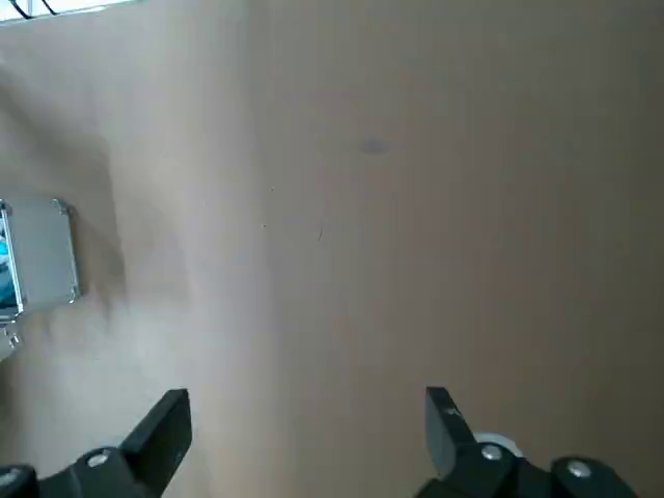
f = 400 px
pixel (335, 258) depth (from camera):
0.61 metres.
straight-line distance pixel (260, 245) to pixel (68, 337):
0.35 metres.
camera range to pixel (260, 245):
0.61 metres.
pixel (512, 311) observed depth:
0.60 metres.
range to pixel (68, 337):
0.65 metres.
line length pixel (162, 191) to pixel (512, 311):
0.56 metres.
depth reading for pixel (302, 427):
0.63 metres.
